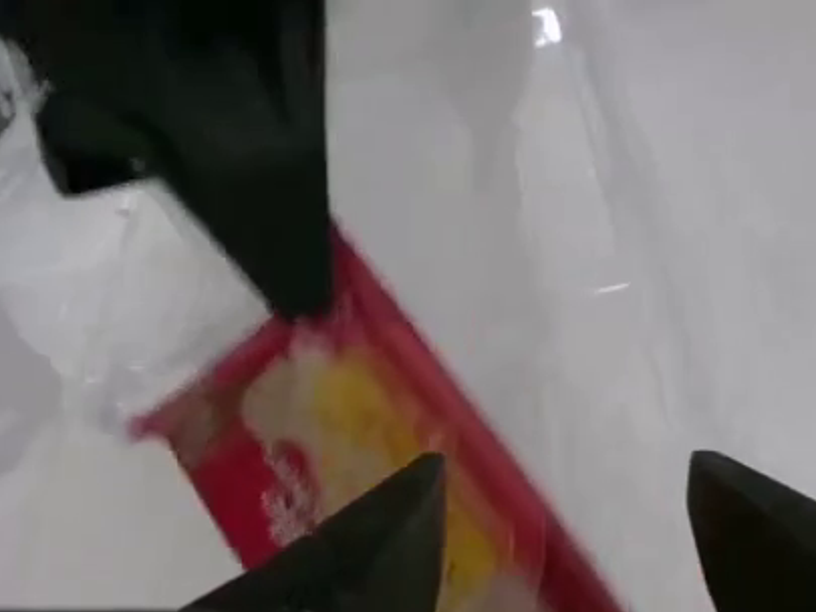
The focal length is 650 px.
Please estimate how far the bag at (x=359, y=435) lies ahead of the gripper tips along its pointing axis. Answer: 4.8 cm.
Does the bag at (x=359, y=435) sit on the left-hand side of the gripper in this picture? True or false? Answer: True.
